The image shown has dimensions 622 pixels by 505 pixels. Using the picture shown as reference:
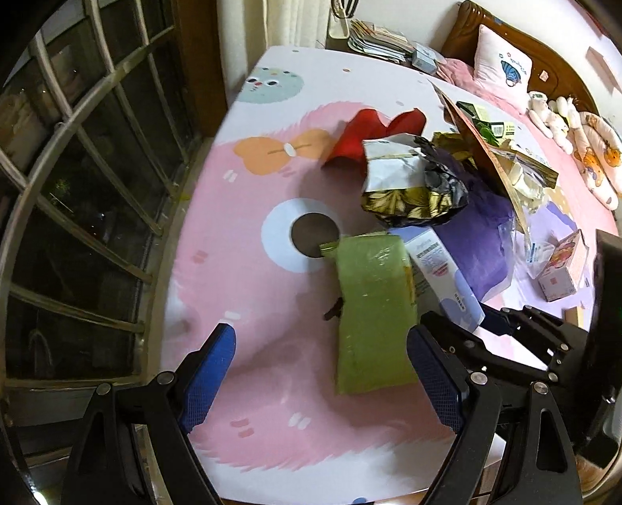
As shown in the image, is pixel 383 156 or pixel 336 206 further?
pixel 336 206

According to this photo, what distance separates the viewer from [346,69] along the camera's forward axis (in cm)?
27.8

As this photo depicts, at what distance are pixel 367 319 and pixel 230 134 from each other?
19.4 centimetres

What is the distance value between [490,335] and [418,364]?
0.407 ft

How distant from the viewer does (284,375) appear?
5.20 inches

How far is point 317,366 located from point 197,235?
0.388 ft

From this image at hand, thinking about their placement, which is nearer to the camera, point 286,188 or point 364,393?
point 364,393

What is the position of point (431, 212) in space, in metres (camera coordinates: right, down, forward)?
(0.072, -0.025, 0.135)

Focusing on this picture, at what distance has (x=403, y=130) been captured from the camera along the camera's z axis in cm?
19.8

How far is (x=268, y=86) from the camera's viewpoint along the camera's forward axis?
23.9cm

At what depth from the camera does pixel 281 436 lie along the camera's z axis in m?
0.116

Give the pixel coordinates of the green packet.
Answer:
(372, 314)

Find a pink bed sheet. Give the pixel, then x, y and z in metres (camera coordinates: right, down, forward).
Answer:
(238, 246), at (-0.048, -0.004, 0.160)

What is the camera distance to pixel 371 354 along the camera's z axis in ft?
0.426

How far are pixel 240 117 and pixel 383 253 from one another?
0.191m

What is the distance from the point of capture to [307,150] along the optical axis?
0.654ft

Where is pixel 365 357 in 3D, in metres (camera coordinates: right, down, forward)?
(0.031, 0.060, 0.130)

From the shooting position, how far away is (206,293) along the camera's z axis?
0.146m

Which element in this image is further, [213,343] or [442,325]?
[442,325]
